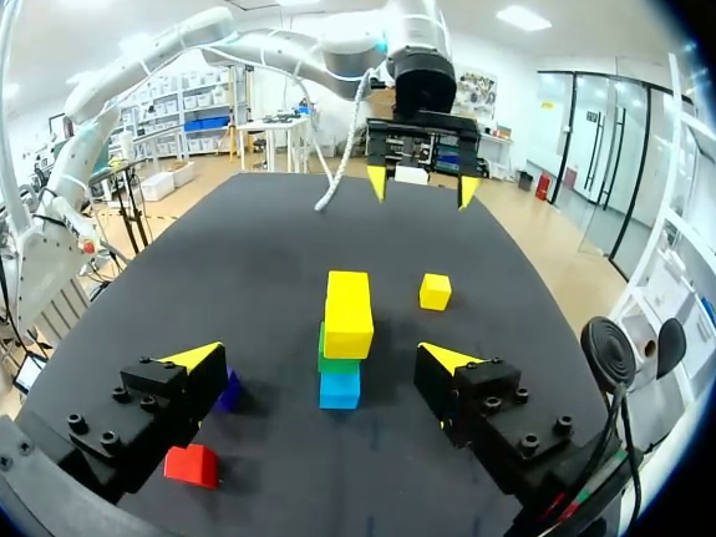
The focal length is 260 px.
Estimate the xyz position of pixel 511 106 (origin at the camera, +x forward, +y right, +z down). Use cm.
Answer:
(341.3, 280.4, -276.3)

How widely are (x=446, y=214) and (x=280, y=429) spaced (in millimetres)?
497

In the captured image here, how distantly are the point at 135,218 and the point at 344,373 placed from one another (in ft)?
5.143

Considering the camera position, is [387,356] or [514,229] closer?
[387,356]

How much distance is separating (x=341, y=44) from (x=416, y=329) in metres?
0.405

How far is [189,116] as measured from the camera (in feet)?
11.337

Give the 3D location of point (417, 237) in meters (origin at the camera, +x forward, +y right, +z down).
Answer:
(0.444, 0.103, -0.053)

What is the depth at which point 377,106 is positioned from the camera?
11.199 ft

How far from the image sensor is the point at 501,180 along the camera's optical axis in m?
4.011

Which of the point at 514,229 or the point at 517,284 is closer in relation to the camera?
the point at 517,284

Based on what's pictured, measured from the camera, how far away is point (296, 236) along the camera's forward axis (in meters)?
0.411

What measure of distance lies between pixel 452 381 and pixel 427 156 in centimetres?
412.7

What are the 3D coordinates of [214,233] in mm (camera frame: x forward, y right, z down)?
(395, -240, -57)

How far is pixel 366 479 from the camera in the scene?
14.9 cm

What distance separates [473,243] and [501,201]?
127.31 inches

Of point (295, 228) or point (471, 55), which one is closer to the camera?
point (295, 228)

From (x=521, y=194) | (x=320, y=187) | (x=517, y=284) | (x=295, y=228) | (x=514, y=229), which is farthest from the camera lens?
(x=521, y=194)

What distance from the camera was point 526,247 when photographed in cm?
212.6

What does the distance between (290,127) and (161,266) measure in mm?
2033

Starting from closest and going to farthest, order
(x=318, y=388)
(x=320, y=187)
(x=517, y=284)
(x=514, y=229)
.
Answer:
(x=318, y=388) < (x=517, y=284) < (x=320, y=187) < (x=514, y=229)

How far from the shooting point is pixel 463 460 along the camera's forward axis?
16.0 centimetres

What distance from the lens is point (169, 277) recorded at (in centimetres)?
29.6

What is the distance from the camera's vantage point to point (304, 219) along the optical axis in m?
0.456
